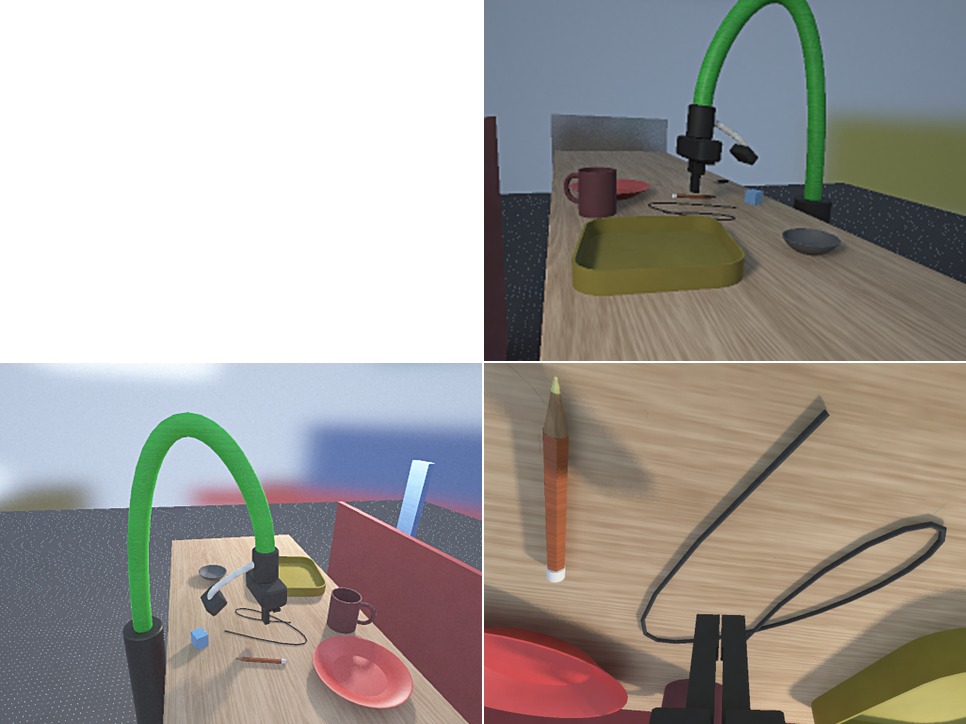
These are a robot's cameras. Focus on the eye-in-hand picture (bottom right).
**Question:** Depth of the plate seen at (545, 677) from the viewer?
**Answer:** 0.258 metres

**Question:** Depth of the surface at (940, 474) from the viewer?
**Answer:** 0.110 metres

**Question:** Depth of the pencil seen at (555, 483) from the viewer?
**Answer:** 0.109 metres

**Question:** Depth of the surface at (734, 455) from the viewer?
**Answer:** 0.107 metres

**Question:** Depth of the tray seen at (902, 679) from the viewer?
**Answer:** 0.198 metres

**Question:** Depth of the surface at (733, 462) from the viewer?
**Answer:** 0.109 metres

